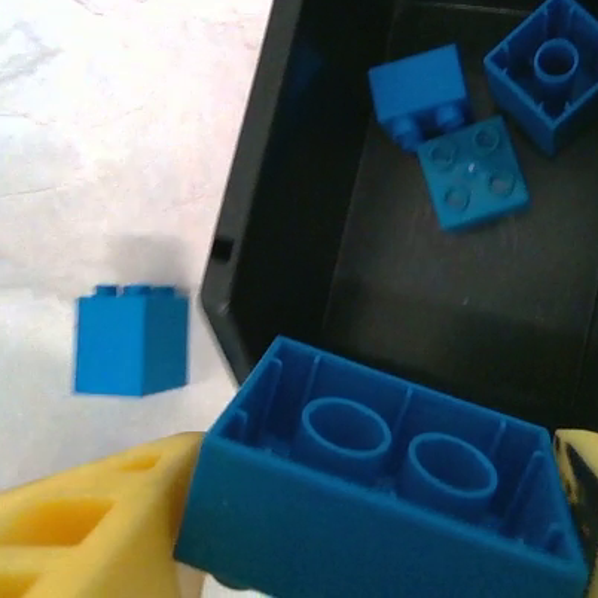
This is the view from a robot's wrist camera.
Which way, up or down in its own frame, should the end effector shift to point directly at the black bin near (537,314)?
down
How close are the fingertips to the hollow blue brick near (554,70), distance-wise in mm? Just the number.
146
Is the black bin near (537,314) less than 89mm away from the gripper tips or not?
No
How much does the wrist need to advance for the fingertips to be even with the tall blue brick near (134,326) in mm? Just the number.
118
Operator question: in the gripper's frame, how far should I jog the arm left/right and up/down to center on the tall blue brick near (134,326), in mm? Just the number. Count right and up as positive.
[-94, -55]
